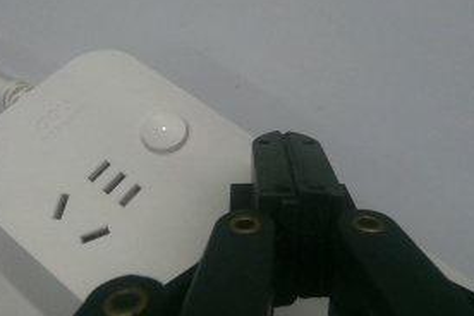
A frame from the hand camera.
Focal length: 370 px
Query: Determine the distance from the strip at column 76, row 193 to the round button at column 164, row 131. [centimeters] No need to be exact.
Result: That's roughly 3 cm.
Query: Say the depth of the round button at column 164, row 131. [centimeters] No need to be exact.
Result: It's roughly 12 cm from the lens.
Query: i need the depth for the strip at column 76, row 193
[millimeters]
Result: Around 108 mm.
